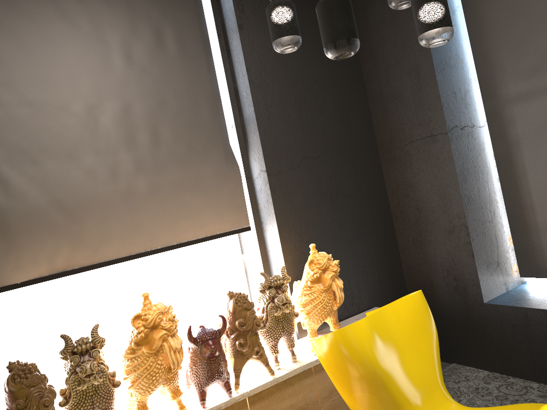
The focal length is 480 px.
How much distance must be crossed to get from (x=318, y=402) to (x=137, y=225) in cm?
153

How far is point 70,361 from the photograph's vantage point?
2.21 meters

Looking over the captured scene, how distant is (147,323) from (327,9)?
1625 millimetres

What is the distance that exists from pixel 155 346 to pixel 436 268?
7.36ft

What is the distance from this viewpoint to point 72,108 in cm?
289

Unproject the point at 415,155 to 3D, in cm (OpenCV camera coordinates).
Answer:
(107, -37, 364)

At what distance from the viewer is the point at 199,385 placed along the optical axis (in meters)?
2.55

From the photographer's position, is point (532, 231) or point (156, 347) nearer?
point (156, 347)

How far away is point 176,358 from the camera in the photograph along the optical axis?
7.88 feet

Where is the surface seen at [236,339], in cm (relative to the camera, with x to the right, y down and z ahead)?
(-20, 72, 268)

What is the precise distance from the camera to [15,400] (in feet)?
6.80

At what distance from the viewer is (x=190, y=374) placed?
2.58m

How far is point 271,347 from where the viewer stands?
2.87 m

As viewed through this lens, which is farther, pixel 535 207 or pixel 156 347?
pixel 535 207

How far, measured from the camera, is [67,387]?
226cm

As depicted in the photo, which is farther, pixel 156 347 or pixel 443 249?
pixel 443 249

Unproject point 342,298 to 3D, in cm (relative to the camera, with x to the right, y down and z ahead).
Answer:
(42, 57, 299)

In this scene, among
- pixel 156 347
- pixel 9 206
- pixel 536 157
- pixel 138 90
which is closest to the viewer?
pixel 156 347

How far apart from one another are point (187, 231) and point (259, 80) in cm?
116

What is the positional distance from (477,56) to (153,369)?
9.95ft

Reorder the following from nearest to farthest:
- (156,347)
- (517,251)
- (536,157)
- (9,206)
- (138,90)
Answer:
1. (156,347)
2. (9,206)
3. (138,90)
4. (536,157)
5. (517,251)

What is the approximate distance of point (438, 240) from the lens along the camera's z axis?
3617mm

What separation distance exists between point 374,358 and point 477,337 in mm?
1635
